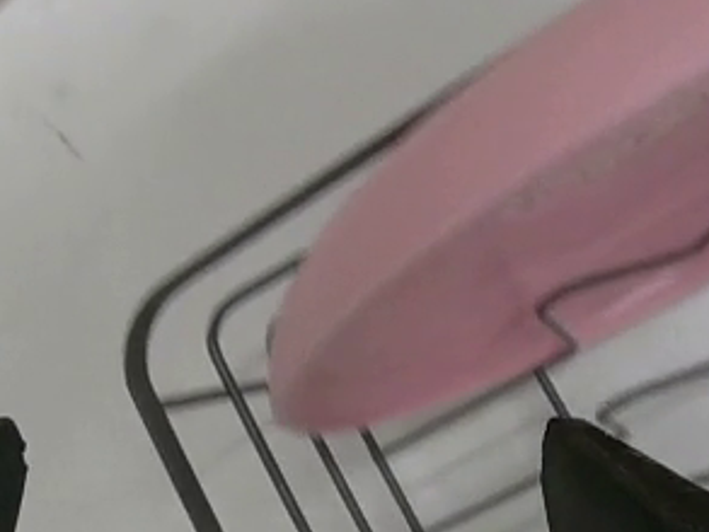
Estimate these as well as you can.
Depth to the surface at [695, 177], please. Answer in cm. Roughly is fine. 22 centimetres
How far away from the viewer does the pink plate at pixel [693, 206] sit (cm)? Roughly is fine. 23 centimetres
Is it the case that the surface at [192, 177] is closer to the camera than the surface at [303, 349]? no
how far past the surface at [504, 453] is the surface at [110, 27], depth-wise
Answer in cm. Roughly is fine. 5 centimetres
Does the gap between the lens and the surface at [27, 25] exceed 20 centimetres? yes
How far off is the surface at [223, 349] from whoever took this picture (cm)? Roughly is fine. 36 centimetres
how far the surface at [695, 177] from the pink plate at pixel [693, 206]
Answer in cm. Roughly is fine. 2 centimetres
